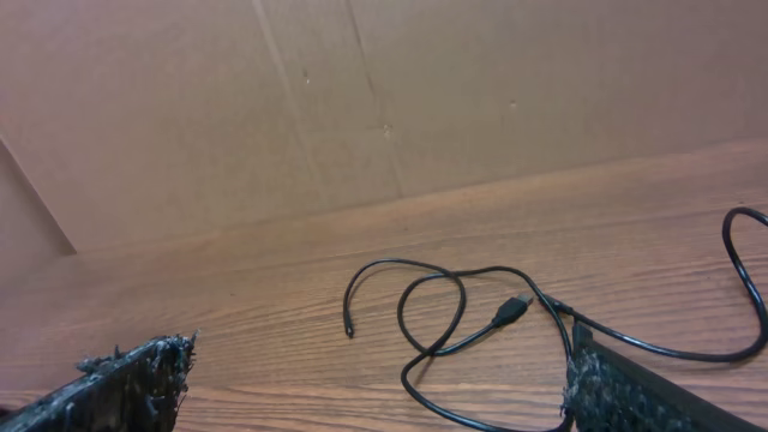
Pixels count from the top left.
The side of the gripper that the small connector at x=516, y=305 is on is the right.
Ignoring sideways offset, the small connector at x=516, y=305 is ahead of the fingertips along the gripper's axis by 8.4 in.
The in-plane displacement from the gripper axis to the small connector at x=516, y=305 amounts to 4.8 in right and 5.9 in down.
